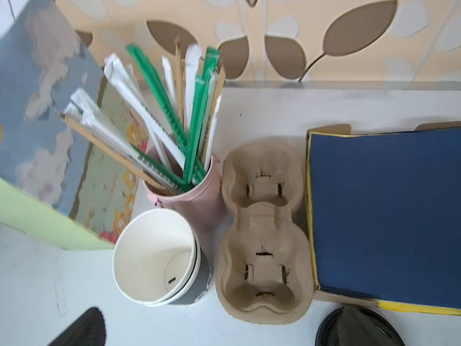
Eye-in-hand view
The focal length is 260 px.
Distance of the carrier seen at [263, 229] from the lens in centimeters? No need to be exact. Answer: 31
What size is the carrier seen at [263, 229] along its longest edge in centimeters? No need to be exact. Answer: 21
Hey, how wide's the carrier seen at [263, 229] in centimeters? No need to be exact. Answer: 9
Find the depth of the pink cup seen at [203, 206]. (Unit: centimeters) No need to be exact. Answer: 34
